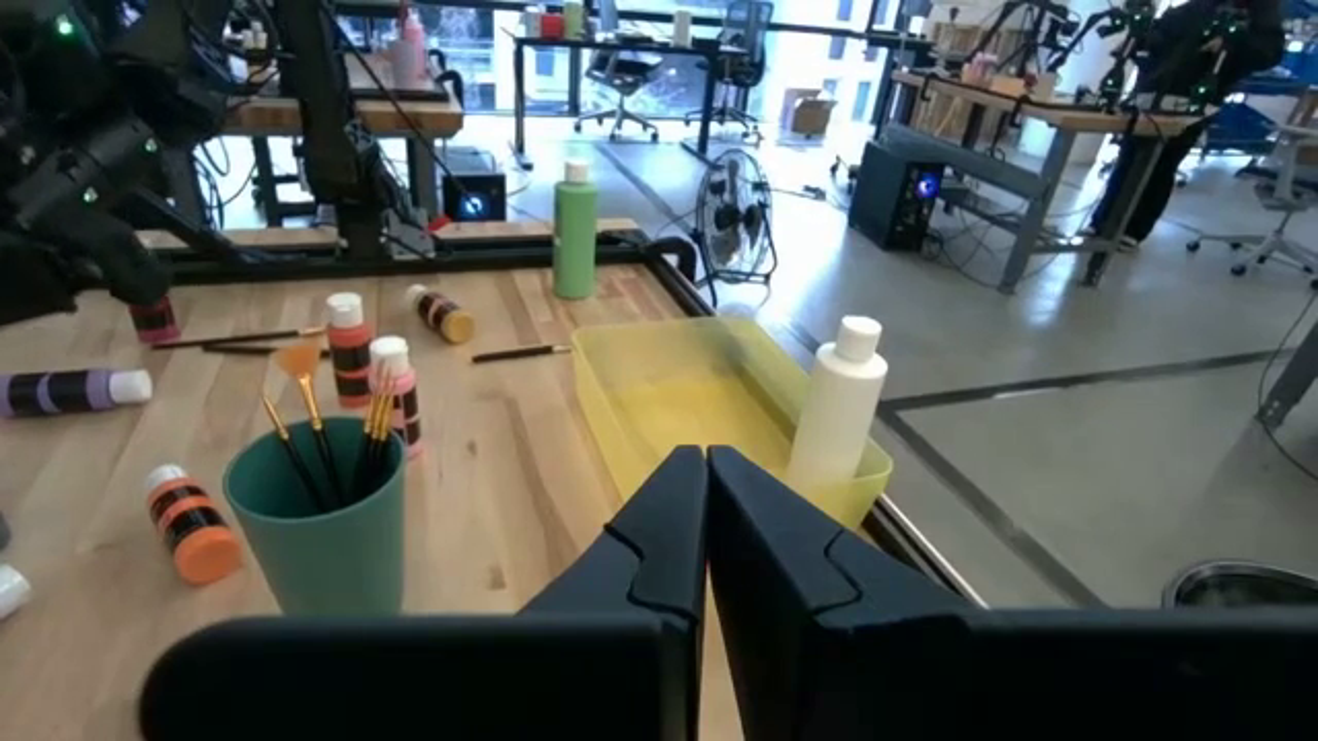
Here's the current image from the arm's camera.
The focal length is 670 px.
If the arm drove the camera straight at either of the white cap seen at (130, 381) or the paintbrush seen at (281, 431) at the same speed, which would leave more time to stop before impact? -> The white cap.
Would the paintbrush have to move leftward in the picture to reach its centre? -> No.
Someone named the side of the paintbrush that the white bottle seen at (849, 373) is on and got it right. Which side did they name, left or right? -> Right.
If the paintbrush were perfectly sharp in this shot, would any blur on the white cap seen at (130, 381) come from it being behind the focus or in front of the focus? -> Behind the focus.
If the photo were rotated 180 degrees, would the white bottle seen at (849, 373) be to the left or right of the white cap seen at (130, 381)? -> Left.
